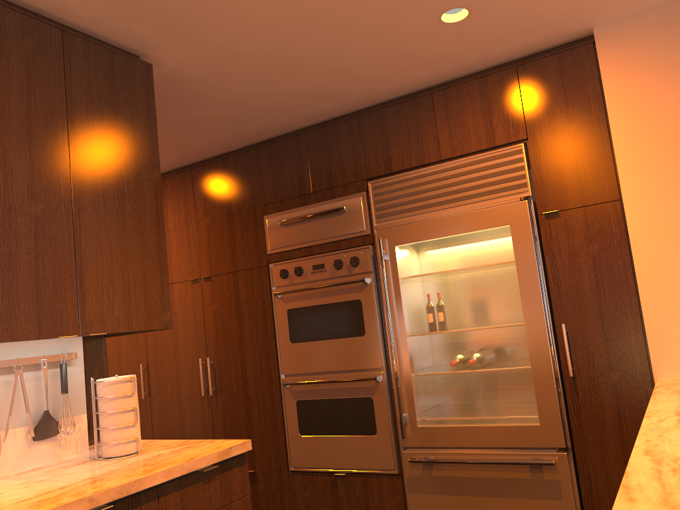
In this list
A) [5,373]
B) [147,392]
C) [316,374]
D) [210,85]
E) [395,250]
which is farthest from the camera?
[147,392]

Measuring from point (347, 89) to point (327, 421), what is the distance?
1941mm

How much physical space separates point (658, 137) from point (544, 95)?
58 cm

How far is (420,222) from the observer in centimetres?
328

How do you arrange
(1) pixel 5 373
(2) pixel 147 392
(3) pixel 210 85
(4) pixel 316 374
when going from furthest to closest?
(2) pixel 147 392 > (4) pixel 316 374 > (3) pixel 210 85 > (1) pixel 5 373

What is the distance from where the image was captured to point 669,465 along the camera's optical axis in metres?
1.31

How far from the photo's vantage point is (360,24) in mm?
2569

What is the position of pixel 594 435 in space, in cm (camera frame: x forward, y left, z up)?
(280, -121, -86)

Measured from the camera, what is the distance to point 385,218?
3419mm

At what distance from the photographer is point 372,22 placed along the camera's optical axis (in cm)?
256

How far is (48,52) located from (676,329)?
2824 mm

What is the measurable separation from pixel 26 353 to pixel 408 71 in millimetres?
2230

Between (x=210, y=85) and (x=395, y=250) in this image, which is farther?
(x=395, y=250)

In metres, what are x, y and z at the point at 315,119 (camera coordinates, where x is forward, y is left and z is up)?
(3.67, 0.16, 0.84)

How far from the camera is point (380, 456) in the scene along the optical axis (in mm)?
3351

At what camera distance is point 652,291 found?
8.76 ft

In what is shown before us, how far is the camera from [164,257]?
8.23 ft

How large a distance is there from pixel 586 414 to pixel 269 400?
1904 millimetres

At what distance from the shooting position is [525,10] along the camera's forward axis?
2606 mm

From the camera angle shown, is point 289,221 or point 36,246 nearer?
point 36,246

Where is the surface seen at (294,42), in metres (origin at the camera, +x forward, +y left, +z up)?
(2.66, 0.21, 0.96)

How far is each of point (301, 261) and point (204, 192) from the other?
969 millimetres

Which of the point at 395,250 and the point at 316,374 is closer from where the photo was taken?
the point at 395,250
